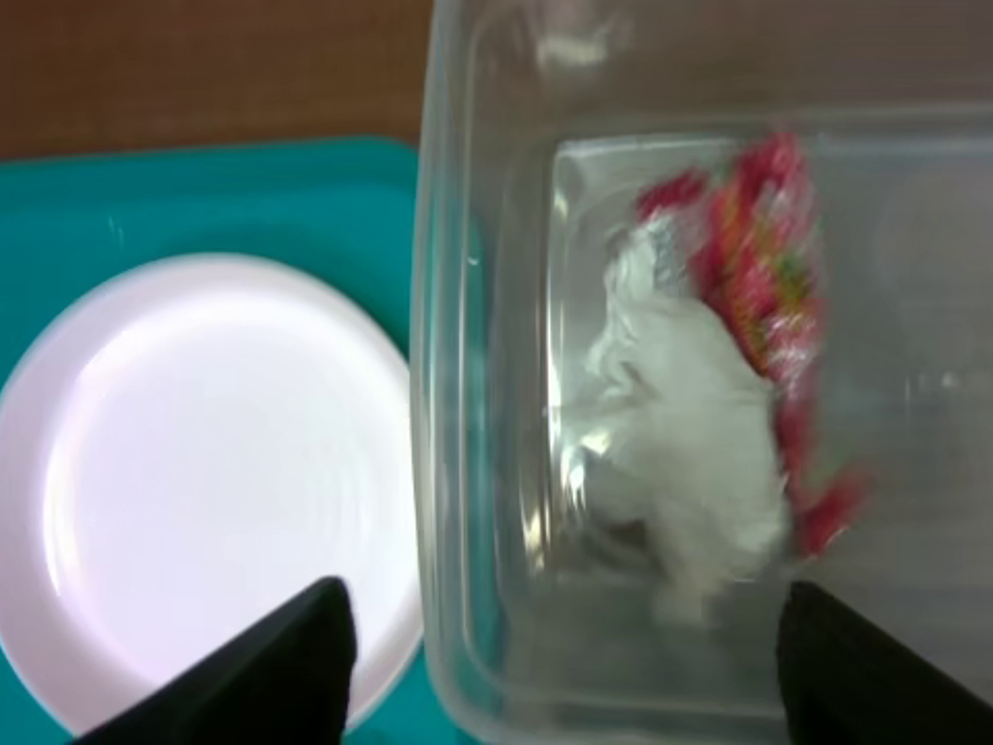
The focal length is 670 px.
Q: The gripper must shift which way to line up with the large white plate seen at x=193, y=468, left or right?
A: Left
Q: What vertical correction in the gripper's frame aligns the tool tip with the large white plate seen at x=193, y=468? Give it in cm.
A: 7.5cm down
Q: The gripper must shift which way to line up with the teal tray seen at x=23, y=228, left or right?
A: Left
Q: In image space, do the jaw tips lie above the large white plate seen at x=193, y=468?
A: No
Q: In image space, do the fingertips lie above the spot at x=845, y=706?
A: Yes
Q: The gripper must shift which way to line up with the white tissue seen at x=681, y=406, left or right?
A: Right
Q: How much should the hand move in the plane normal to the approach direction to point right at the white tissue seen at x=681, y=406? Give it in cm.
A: 3.7cm right, then 2.8cm down
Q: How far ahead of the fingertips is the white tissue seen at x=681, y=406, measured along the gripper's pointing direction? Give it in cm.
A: Approximately 11.8cm
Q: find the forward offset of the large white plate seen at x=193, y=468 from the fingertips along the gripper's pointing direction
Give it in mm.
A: Approximately 153mm
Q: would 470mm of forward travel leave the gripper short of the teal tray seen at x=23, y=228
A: No
